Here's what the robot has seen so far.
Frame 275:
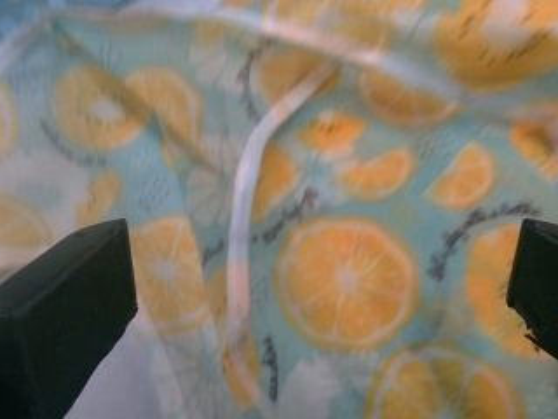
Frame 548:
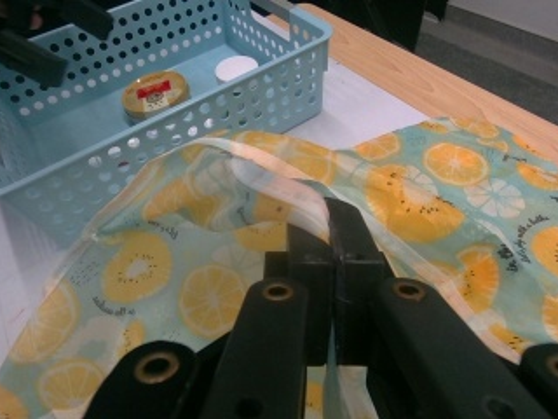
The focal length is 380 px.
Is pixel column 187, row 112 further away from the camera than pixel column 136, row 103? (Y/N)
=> N
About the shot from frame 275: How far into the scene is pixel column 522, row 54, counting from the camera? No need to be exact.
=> 17 cm
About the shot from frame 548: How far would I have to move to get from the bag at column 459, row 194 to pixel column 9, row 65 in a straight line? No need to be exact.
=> 33 cm
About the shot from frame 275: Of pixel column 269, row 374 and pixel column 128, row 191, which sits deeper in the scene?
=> Pixel column 128, row 191
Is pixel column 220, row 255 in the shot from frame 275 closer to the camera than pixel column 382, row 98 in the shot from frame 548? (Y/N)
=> Y
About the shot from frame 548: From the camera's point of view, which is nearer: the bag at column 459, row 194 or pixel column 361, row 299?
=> Pixel column 361, row 299
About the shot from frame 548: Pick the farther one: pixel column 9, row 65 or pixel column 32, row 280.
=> Pixel column 32, row 280
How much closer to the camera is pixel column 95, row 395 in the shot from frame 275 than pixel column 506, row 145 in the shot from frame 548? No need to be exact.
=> 17 cm
